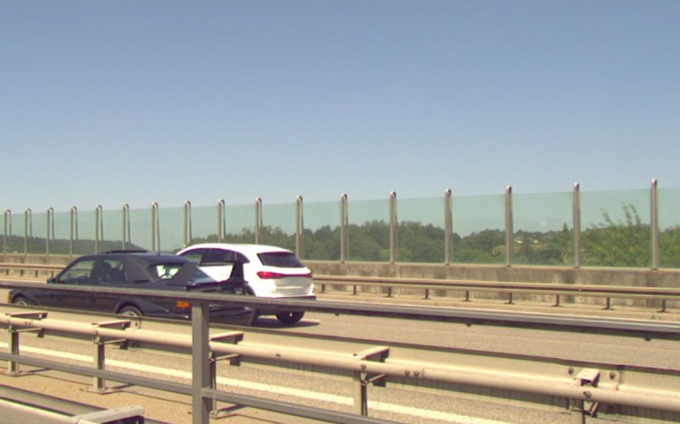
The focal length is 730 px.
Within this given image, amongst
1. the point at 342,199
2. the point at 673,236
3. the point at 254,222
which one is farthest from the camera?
the point at 254,222

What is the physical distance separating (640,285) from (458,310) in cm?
1514

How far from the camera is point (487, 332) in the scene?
7489 millimetres

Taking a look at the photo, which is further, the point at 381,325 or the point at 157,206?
the point at 157,206

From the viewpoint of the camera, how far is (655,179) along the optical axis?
878 inches

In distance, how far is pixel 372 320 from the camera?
798cm

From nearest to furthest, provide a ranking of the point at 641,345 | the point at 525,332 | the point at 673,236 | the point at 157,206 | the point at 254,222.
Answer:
the point at 525,332
the point at 641,345
the point at 673,236
the point at 254,222
the point at 157,206

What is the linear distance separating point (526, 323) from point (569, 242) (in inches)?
811

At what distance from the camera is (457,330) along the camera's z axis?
24.8 feet

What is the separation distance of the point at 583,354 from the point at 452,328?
4.30 meters

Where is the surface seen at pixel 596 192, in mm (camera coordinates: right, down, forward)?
(7384, -566, 23340)

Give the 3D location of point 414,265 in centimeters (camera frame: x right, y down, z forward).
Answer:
(76, 56, 803)

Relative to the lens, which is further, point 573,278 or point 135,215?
point 135,215

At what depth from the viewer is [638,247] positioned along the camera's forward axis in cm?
2690

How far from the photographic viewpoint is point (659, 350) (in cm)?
1199

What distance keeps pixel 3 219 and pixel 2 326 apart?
34558mm

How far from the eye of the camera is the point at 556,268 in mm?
23564

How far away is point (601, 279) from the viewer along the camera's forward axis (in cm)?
2294

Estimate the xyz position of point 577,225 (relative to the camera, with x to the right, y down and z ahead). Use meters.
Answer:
(6.86, 0.40, 23.32)

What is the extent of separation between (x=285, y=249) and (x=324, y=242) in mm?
757

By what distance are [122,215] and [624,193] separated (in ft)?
69.2

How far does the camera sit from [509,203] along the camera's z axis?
961 inches

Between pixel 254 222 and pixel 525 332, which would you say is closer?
pixel 525 332
